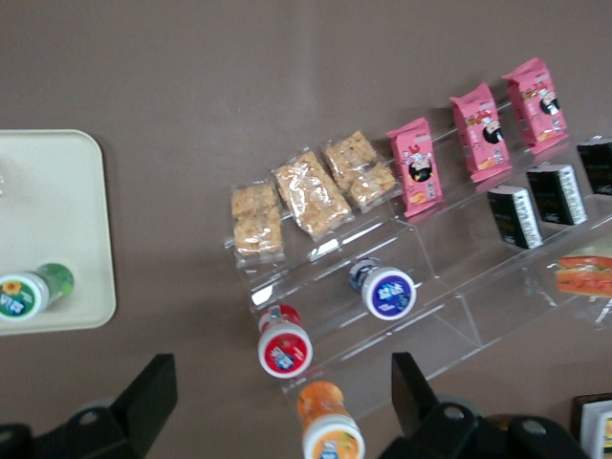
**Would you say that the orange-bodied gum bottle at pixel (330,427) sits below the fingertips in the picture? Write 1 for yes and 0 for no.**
1.

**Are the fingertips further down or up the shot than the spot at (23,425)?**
Up.

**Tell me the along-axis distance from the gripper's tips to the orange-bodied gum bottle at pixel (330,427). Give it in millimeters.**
157 mm.

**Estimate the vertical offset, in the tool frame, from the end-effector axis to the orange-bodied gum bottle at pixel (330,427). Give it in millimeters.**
146 mm down.

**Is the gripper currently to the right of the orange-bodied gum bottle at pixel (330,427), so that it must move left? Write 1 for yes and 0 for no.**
0

